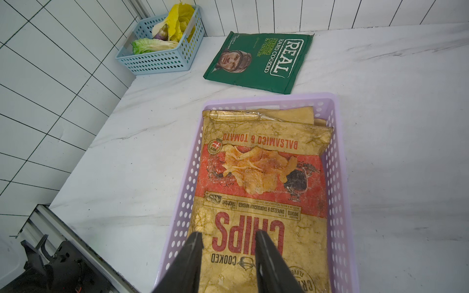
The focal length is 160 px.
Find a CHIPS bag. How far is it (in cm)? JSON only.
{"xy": [261, 188], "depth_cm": 27.0}
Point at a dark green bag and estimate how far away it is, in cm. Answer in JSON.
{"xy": [258, 60], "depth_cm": 48.8}
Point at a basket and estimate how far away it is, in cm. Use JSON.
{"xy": [171, 60], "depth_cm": 55.2}
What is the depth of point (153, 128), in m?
0.507
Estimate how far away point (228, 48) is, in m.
0.559
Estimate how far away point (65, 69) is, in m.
0.504
